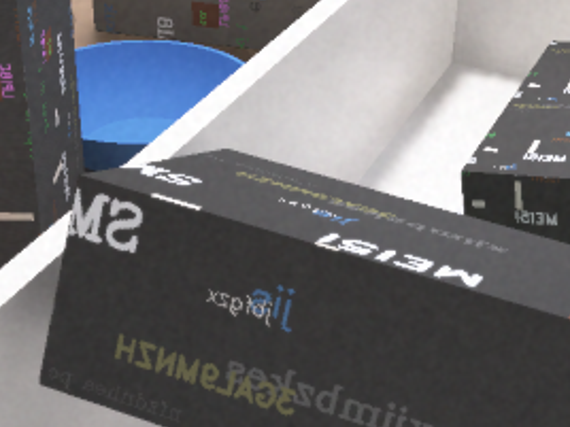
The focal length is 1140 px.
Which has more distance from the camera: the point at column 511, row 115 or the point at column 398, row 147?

point at column 398, row 147

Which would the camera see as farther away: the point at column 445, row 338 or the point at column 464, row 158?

point at column 464, row 158

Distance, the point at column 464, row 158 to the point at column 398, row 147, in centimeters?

3.9

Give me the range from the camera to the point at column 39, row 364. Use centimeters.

35.8

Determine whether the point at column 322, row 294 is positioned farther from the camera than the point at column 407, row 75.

no

